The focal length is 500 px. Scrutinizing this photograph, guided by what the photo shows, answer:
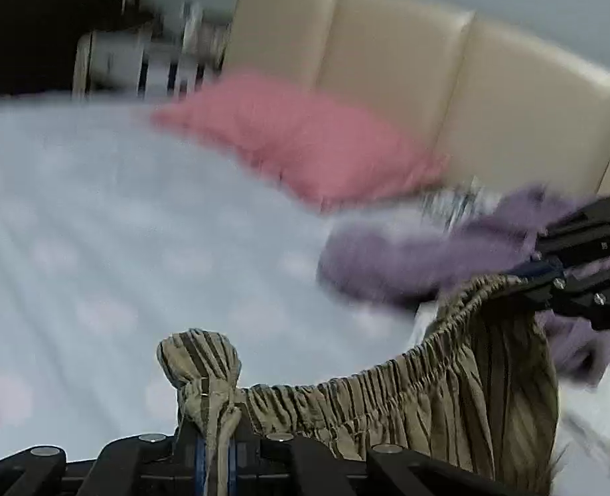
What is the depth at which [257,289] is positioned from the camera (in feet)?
2.099

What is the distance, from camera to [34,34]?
1.884 m

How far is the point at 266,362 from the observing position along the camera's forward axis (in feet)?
1.685

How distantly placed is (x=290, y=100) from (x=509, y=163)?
0.553m

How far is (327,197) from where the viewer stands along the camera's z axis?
3.184 feet

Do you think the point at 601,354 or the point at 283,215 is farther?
the point at 283,215

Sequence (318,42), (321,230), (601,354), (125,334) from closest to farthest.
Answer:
(125,334) < (601,354) < (321,230) < (318,42)

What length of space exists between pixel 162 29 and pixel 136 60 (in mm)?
444

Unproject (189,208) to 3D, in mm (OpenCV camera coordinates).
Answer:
(-189, -67, 808)

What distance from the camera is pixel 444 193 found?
1184 millimetres

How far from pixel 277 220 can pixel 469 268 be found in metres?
0.342

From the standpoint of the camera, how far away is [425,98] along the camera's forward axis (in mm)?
1234

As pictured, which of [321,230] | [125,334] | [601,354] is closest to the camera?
[125,334]

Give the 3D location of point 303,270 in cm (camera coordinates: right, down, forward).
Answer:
(-0.3, 3.2, 72.3)

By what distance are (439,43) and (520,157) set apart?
1.155 ft

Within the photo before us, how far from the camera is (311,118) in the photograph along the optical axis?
1102 millimetres

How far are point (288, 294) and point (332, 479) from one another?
571mm

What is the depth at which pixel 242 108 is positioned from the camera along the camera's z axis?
1171 mm

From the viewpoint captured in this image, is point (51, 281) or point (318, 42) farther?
point (318, 42)

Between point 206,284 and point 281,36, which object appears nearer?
point 206,284

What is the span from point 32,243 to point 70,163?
0.323 meters

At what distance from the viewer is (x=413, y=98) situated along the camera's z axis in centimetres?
125.7

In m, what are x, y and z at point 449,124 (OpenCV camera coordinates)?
(0.375, -0.317, 1.218)
